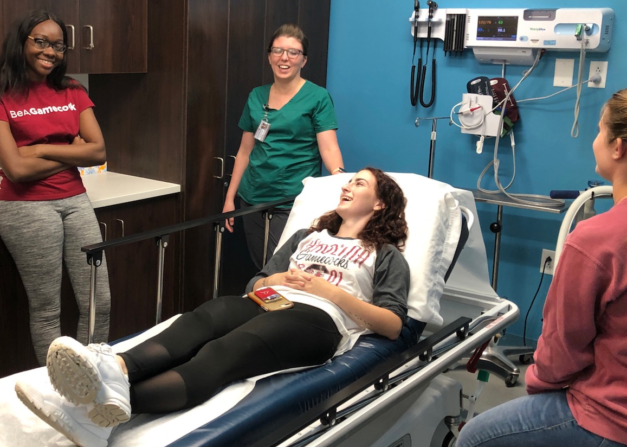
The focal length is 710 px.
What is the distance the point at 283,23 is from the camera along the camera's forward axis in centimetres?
362

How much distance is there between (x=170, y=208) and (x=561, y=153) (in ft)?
6.09

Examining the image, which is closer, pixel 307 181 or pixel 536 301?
pixel 307 181

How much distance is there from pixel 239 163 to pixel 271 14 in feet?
2.77

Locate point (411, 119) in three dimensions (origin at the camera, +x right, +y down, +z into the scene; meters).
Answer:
(0.52, -0.55, 3.78)

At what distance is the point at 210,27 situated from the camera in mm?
3206

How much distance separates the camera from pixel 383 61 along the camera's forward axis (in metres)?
3.82

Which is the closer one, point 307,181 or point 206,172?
point 307,181

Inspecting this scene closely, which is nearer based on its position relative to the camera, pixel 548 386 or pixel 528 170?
pixel 548 386

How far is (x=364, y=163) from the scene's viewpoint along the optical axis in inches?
157

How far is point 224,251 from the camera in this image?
3523mm

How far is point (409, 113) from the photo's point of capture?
378 cm

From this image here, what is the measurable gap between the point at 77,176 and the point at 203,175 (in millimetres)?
780

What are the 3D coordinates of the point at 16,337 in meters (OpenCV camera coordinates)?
(-1.16, 0.45, 2.76)

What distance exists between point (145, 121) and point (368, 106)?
4.08ft

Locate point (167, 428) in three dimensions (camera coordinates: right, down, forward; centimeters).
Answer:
(-35, 48, 167)

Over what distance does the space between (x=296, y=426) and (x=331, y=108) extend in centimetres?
179

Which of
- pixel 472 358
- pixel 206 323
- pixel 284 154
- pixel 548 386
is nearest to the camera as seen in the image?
pixel 548 386

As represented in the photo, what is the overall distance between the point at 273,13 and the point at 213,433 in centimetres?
244

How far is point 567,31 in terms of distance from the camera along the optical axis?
3.16 meters

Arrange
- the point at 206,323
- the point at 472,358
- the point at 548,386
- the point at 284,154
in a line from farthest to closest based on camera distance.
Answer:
the point at 284,154 → the point at 472,358 → the point at 206,323 → the point at 548,386

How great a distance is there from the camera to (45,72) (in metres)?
2.48

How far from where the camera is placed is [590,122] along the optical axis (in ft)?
10.7
